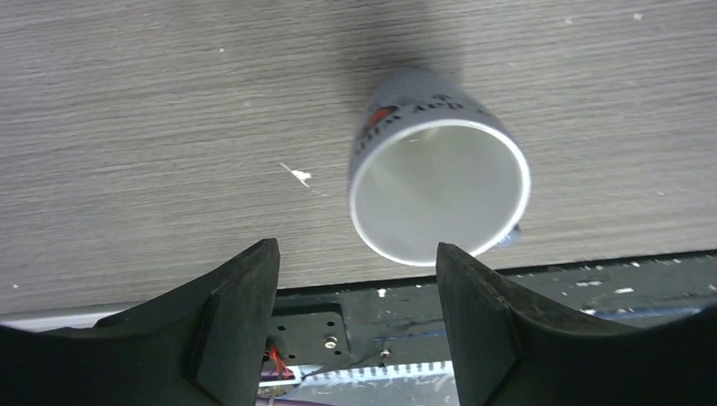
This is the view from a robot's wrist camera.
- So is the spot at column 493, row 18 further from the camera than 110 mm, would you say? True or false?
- true
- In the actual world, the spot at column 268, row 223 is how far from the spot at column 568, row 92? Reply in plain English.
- About 197 mm.
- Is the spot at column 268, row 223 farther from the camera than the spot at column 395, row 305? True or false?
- false
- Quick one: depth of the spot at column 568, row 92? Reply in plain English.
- 214 mm or so.
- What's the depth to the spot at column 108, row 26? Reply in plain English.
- It's roughly 189 mm from the lens.
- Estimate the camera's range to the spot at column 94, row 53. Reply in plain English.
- Looks like 196 mm.
